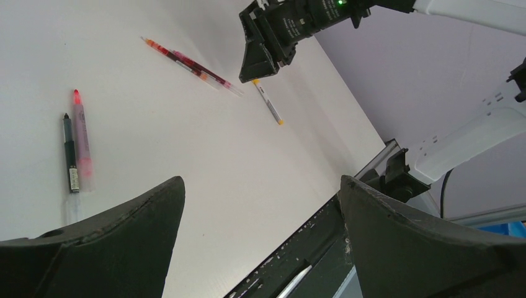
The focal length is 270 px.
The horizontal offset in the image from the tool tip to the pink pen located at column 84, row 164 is 0.215 m left.
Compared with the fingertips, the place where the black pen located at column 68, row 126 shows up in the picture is higher.
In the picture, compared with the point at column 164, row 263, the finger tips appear higher.
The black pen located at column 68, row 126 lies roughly 0.299 m from the fingertips.
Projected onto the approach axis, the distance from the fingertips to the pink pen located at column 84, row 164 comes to 0.109 m.
